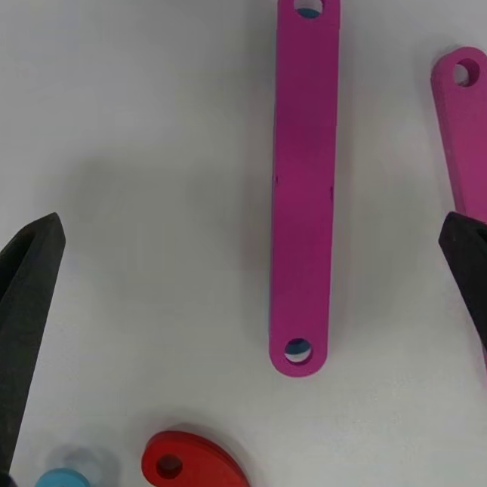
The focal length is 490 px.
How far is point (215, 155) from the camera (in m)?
0.171
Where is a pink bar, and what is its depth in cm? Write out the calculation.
Location: (305, 108)
Edges: (273, 177), (333, 179)
Span in the image = √((333 - 273)² + (179 - 177)²) = 60 px
Physical span ≈ 1.9 cm
Distance from the camera = focal length × physical span / span in the image = 490 × 1.9 / 60 = 15.5 cm
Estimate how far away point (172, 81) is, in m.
0.169
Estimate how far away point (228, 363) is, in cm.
17.7
